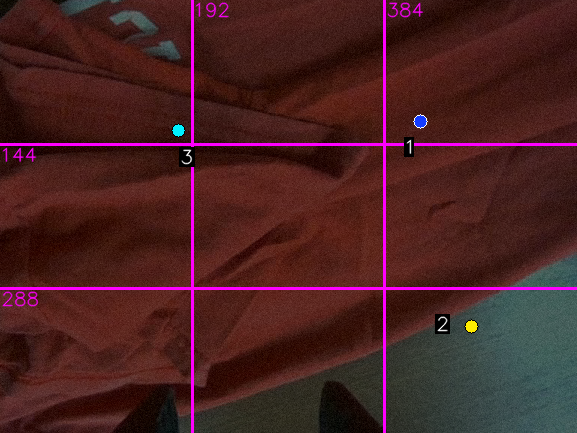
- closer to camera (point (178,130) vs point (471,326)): Point (178,130)
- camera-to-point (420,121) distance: 22.0cm
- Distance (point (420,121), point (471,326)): 13.6cm
